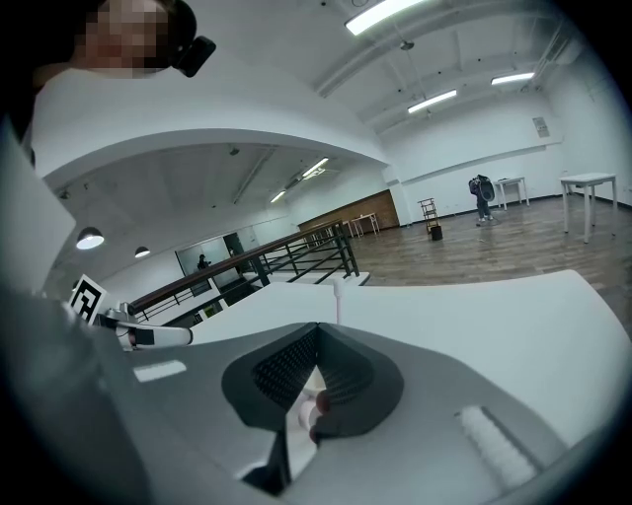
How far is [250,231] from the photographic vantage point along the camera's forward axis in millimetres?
5967

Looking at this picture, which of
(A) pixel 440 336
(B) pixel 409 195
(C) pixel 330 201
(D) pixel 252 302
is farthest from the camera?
(C) pixel 330 201

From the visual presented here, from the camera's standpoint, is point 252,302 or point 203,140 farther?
point 203,140

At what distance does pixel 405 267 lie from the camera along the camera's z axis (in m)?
2.040

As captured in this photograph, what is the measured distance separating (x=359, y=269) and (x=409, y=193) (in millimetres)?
3511

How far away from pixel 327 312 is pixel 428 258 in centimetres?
228.1

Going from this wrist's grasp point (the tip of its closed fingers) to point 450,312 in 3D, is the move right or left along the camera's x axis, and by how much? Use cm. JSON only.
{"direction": "right", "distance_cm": 26.4}

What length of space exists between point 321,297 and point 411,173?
5.135 meters

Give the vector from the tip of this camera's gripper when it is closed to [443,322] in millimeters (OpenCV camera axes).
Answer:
(237, 78, 104)

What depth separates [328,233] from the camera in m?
6.596

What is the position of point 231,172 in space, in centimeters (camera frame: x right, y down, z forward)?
(-271.1, -246.7, 393.8)

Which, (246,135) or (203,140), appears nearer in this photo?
(203,140)

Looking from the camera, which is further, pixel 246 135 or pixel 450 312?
pixel 246 135

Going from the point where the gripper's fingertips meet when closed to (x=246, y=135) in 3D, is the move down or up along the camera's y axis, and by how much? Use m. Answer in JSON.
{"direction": "up", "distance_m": 1.258}

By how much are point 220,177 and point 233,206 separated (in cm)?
193.3

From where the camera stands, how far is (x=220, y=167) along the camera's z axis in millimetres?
3456

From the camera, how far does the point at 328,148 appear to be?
7.069ft

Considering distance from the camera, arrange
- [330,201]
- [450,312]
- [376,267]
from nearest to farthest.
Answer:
[450,312]
[376,267]
[330,201]

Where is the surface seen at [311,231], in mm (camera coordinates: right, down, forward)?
(-80, -225, 1670)

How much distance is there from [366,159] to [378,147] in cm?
116.3

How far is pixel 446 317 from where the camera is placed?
0.217m

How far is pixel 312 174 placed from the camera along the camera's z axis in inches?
194.97

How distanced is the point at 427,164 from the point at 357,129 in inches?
93.12

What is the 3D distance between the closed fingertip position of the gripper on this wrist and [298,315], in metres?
0.365

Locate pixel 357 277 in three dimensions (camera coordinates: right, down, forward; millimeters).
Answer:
(572, 387, 2109)

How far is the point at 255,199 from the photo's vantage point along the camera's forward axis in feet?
19.837

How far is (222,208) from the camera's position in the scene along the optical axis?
18.109 feet
